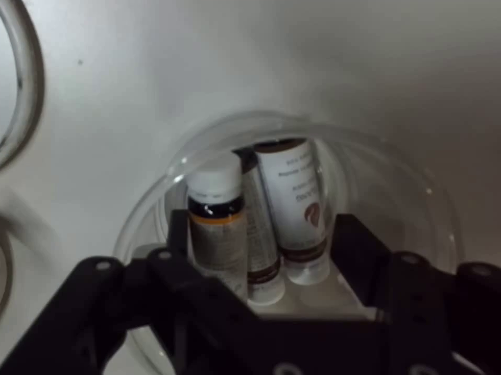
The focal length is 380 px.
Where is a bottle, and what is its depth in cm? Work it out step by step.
Pixel: (286, 159)
Edges: (272, 217), (321, 205)
Apparent size = sqrt((321 - 272)^2 + (217 - 205)^2) = 50 px
True size: about 2.2 cm
Depth = focal length * true size / apparent size = 380 * 2.2 / 50 = 16.7 cm
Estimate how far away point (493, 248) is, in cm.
21.0
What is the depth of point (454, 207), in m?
0.200
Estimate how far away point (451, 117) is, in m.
0.181
